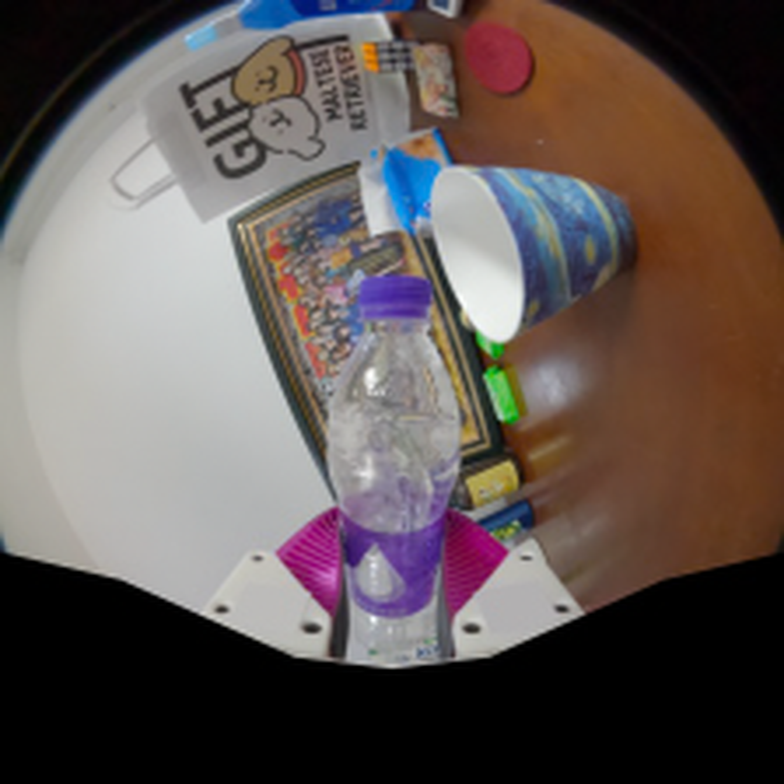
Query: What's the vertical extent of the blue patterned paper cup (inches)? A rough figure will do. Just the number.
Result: 4
